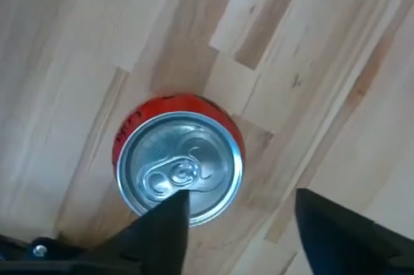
Left or right of the claw is the red can at pixel column 180, row 160? left
Please tell me if, in the camera image, the end effector must shift up or down to be aimed at the red can at pixel column 180, row 160. up
How far in front of the end effector tip, along its axis, is the red can at pixel column 180, row 160? [cm] Digits only. 1.8
